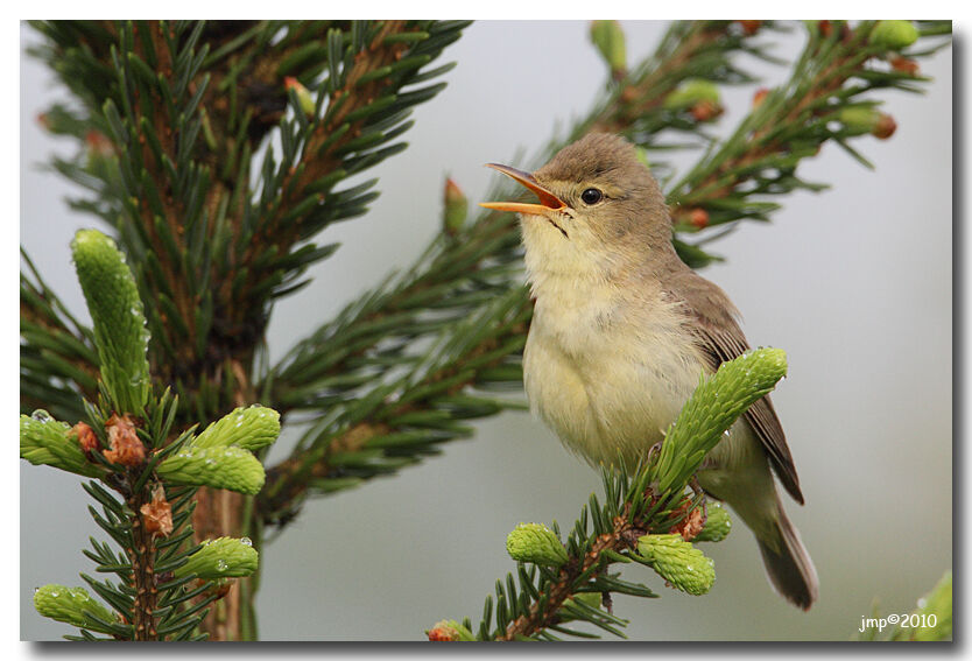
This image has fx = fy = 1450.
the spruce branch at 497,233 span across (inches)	1.7
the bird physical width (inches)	2.0
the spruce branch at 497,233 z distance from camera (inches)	13.2
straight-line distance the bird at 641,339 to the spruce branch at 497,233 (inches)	1.7
